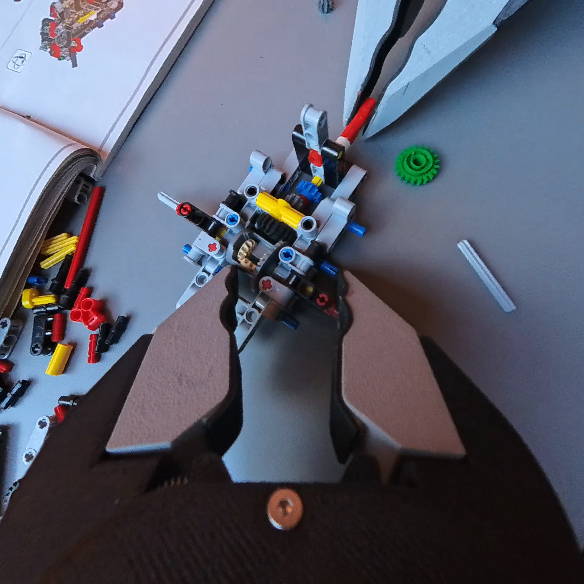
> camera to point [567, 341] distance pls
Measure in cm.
The depth is 13.8 cm.
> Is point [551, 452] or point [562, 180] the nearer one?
Point [551, 452] is closer.
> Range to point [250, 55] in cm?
19.5 cm from the camera.
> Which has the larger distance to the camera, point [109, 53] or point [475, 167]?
Point [109, 53] is further.
